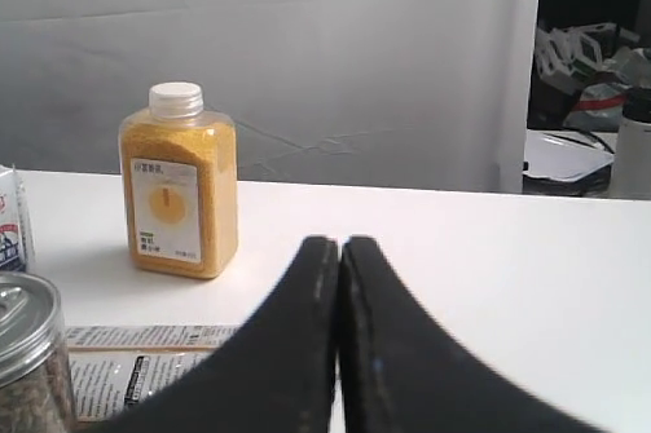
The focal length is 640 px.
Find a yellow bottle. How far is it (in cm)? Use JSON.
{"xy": [177, 146], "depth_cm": 49.9}
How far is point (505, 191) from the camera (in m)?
0.921
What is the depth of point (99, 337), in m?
0.428
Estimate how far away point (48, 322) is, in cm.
28.7
